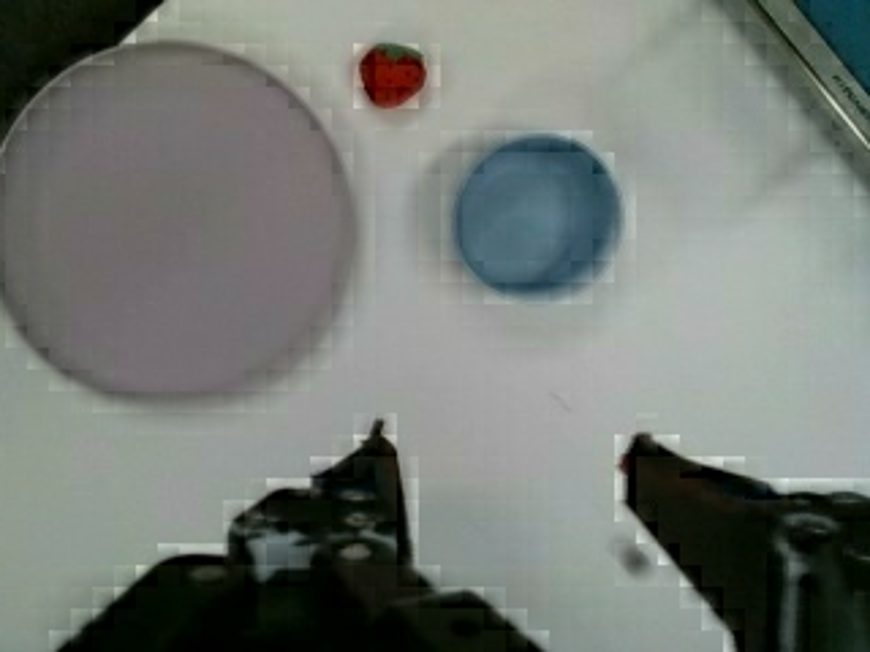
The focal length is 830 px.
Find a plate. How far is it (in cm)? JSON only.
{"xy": [172, 215], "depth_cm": 57.6}
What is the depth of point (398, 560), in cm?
11.0
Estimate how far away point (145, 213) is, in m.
0.575
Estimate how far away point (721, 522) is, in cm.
14.0
